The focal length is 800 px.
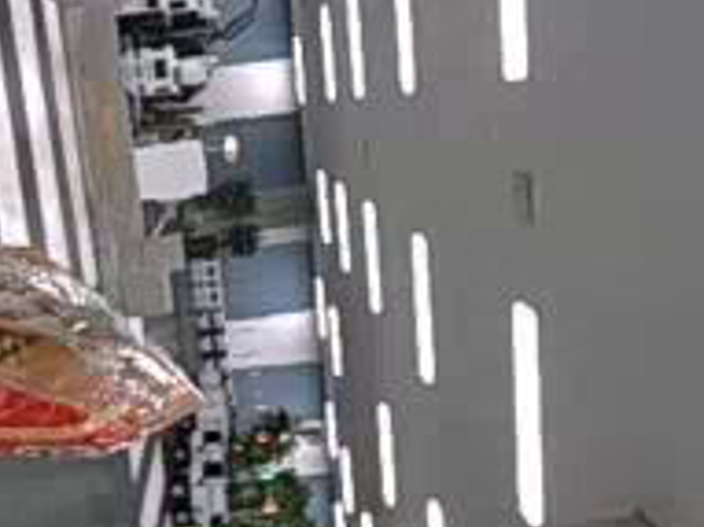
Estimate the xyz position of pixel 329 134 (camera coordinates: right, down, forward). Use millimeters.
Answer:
(-348, -1777, 11253)

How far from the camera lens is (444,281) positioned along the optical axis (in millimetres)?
6106

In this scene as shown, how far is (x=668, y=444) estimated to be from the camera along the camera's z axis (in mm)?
3148

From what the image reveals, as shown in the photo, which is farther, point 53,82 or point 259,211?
point 259,211

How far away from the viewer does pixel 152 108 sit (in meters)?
10.058

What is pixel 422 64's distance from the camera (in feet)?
20.027

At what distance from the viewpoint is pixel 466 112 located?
5.159 meters

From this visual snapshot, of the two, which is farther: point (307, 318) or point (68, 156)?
point (307, 318)

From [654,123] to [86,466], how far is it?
400.1 cm

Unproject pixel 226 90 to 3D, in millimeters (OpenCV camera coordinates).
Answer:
(-2257, -3097, 14217)

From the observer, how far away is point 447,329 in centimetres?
615.9

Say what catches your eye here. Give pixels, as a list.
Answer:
- crinkled bag (31,374)

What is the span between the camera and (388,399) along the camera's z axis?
881.8 cm

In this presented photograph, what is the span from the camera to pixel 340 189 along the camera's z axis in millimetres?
10863

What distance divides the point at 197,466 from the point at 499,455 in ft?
17.954

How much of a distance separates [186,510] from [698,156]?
7.870m

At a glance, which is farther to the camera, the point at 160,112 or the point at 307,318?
the point at 307,318

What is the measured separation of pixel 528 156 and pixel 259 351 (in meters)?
11.246
